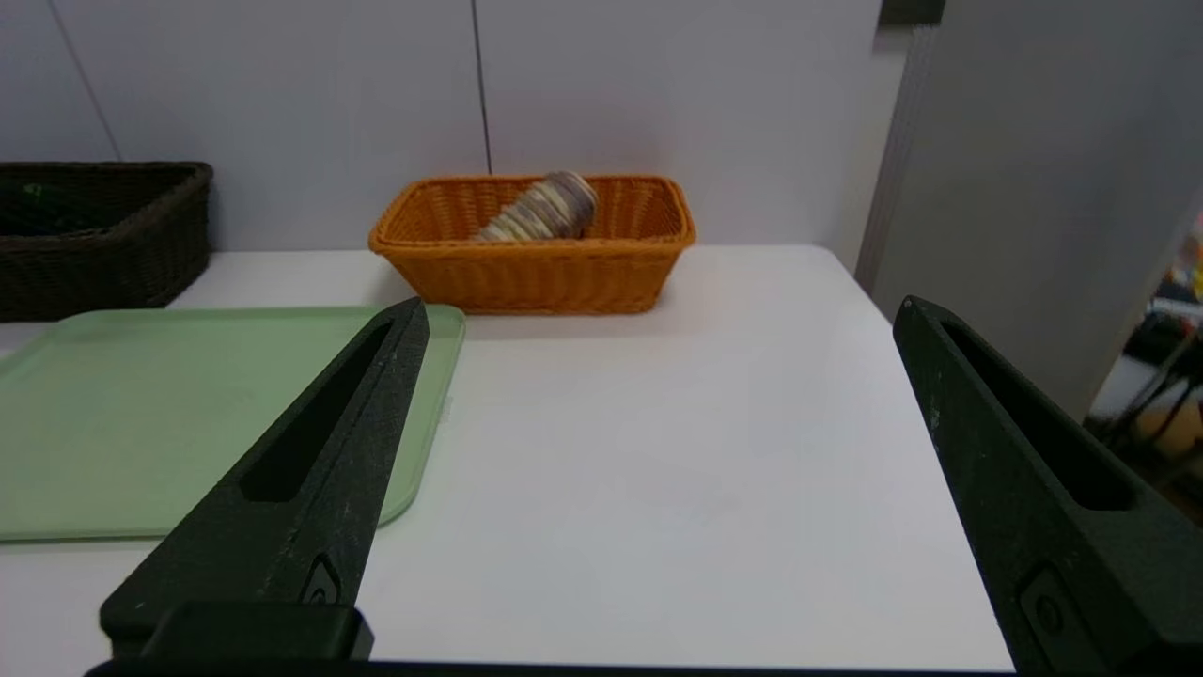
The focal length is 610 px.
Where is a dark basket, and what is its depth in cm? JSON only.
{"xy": [127, 264], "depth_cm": 54.9}
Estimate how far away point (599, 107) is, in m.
0.639
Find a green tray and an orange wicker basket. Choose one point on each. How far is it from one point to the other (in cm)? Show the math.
Green tray: pixel (144, 391), depth ~ 48.7 cm
Orange wicker basket: pixel (599, 274), depth ~ 55.4 cm
Gap across the image ~ 38.0 cm
Depth gap = 55.4 - 48.7 = 6.7 cm
Total distance = sqrt(gap across the image**2 + depth gap**2) = sqrt(38.0**2 + 6.7**2) = 38.6 cm
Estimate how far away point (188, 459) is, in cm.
42.4
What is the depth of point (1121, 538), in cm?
6.7
